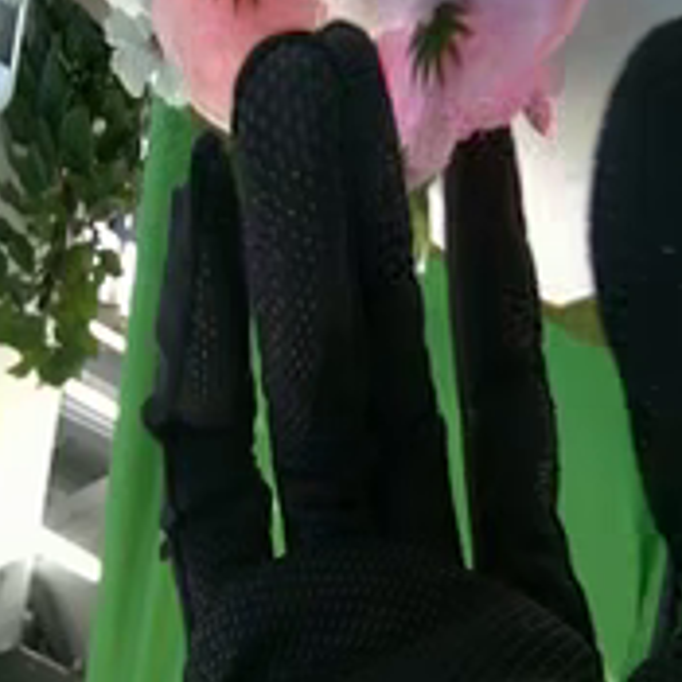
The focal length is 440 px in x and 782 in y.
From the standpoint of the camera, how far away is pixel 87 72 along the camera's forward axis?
2376mm

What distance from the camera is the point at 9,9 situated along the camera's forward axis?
2.154 metres

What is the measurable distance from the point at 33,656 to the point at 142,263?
240.0 cm

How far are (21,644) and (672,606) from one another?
3638 mm

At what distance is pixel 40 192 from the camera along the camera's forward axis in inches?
92.80

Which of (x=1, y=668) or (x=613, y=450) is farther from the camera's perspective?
(x=1, y=668)

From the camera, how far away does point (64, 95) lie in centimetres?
233.2

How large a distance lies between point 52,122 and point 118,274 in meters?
0.539

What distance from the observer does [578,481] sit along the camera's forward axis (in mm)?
1100

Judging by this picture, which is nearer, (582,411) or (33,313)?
(582,411)

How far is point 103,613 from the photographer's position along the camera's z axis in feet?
4.586

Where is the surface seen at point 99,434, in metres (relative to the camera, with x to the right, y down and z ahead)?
(-1.652, 0.363, 3.177)

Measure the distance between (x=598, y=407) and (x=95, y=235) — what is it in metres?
2.537

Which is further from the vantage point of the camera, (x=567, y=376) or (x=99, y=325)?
(x=99, y=325)

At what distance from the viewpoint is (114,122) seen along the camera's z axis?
2432 mm

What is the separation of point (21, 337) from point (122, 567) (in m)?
1.468

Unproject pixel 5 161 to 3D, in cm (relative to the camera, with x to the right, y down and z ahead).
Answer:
(-165.3, -50.0, 233.2)

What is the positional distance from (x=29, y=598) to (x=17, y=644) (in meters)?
0.161

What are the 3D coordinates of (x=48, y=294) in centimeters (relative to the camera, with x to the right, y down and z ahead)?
(-152.9, -13.8, 245.2)

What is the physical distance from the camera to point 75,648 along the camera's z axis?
3.054m

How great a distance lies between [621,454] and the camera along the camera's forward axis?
1092 millimetres
